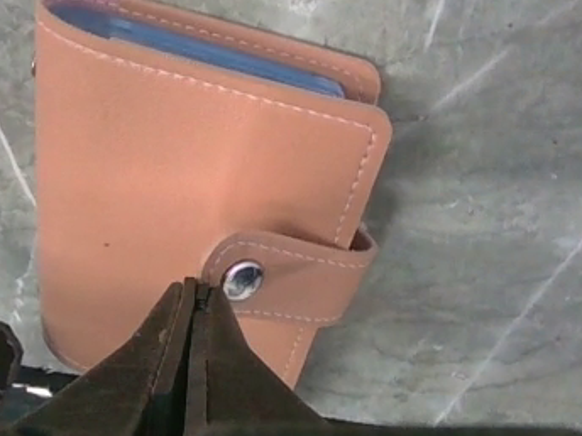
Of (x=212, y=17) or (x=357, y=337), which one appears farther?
(x=357, y=337)

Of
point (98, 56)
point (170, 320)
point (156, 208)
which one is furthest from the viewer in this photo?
point (156, 208)

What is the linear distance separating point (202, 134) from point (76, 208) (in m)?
0.041

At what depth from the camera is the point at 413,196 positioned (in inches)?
6.67

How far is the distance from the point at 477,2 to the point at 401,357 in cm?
9.9

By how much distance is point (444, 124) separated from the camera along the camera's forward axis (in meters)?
0.157

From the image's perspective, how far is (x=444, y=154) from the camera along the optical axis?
161 mm

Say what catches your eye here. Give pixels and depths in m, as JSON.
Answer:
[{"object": "card holder", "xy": [170, 171], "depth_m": 0.156}]

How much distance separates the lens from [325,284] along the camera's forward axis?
0.537 ft

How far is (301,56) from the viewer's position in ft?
0.499

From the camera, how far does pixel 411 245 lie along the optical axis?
178mm

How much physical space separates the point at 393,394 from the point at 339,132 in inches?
3.74

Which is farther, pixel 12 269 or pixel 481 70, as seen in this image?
pixel 12 269

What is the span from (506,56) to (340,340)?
9.1cm

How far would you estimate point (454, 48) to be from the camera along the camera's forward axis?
0.482 ft

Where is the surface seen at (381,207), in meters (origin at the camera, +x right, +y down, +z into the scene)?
(0.020, -0.003, 0.173)

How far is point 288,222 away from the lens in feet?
0.521

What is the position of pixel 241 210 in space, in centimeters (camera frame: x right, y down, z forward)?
(-1.1, -0.2, 15.9)
